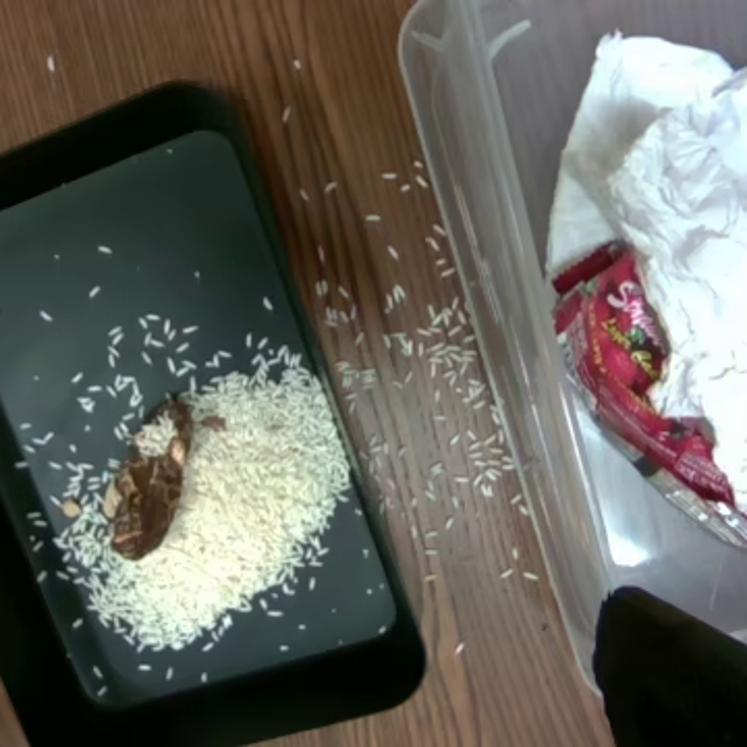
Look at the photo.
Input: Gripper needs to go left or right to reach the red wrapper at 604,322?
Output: Right
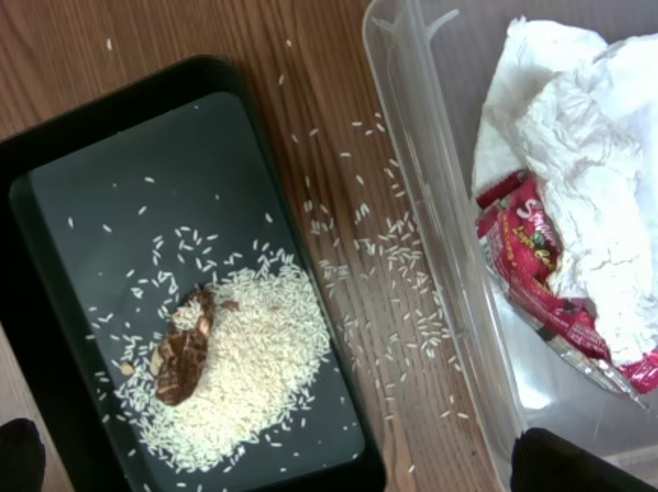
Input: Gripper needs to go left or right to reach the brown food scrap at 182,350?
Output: Left
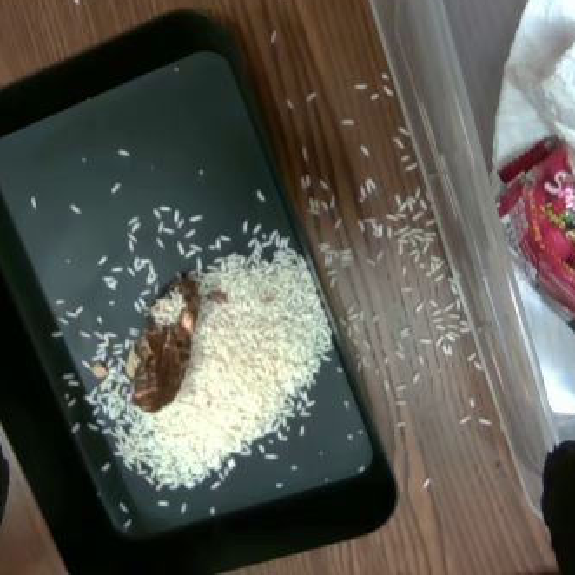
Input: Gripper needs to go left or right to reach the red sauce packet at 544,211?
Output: Right
